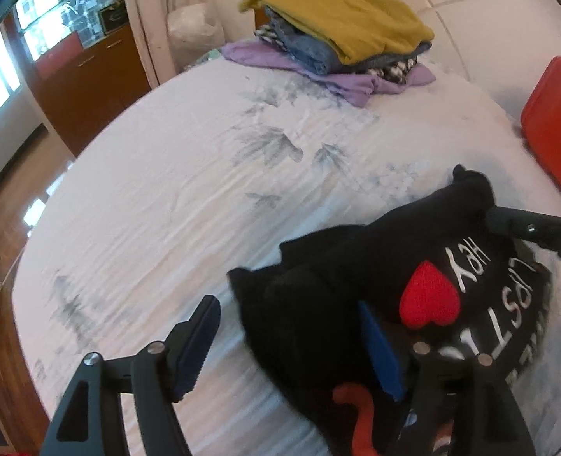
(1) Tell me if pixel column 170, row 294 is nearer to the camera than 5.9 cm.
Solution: no
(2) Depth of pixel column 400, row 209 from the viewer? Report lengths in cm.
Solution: 12.8
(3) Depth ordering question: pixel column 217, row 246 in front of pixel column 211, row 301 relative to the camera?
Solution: no
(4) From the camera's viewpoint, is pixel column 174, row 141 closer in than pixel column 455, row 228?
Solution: no
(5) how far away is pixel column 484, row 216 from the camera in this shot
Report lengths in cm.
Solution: 12.1
